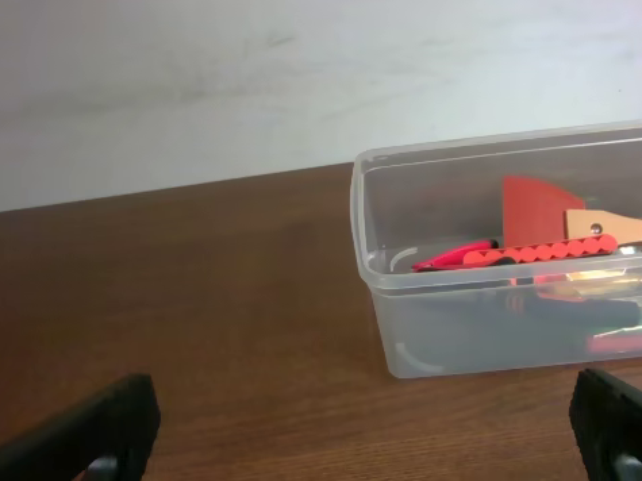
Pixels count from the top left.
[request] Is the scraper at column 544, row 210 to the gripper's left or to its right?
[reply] right
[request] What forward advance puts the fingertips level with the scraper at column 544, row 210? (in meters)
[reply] 0.28 meters
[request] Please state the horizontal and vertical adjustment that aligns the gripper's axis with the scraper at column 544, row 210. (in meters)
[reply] 0.15 meters to the right / 0.07 meters down
